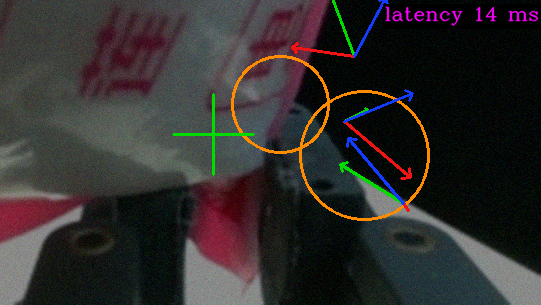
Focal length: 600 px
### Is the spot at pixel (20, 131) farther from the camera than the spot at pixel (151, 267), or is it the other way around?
the spot at pixel (151, 267)

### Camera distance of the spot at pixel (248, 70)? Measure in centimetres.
roughly 7.0cm

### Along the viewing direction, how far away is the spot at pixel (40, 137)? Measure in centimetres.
roughly 6.1cm

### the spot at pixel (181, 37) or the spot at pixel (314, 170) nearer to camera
the spot at pixel (181, 37)

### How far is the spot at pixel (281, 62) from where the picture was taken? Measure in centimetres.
roughly 7.4cm

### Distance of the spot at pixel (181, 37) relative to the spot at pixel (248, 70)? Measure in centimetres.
roughly 1.2cm

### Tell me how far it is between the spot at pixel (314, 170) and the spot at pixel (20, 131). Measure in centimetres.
roughly 3.9cm

